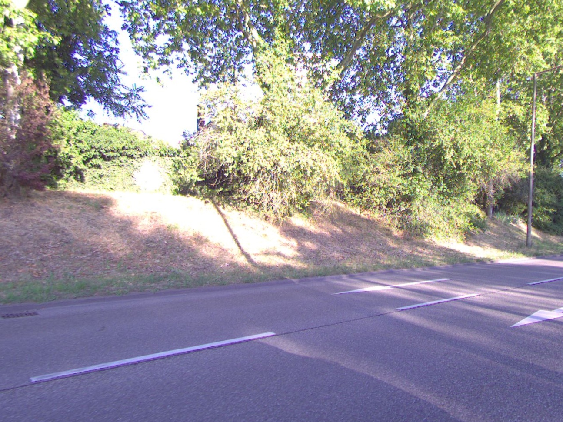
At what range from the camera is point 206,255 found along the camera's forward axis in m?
12.7

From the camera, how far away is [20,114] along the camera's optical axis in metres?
12.1

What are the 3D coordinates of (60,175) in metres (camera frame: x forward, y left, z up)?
(17.79, 9.13, 1.41)

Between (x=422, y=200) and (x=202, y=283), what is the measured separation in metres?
15.2

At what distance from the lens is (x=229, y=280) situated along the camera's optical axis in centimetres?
1022

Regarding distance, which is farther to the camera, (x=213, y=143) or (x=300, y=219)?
(x=300, y=219)

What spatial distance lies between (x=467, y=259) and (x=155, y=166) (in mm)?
14544

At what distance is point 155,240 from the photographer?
12920 millimetres

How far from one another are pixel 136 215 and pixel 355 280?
735 centimetres

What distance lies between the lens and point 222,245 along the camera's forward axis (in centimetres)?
1387

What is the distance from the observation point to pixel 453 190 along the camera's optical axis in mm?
23261

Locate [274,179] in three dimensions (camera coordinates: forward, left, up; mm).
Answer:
(15897, 257, 1118)

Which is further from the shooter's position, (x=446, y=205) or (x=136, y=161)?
(x=446, y=205)

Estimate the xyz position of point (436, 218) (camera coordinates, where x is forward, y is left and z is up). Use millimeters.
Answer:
(21717, -7772, -356)

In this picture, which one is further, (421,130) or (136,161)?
(421,130)

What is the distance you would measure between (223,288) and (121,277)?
2.26 m

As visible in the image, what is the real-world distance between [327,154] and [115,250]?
7.68 m

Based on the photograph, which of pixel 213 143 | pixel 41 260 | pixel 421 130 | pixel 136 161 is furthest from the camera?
pixel 421 130

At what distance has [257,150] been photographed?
1397 centimetres

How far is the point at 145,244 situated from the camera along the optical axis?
12435mm

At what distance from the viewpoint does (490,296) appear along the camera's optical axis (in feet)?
30.1

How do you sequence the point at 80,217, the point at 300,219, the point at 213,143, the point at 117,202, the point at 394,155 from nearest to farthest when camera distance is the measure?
the point at 80,217 → the point at 117,202 → the point at 213,143 → the point at 300,219 → the point at 394,155

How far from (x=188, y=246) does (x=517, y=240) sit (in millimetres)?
21704
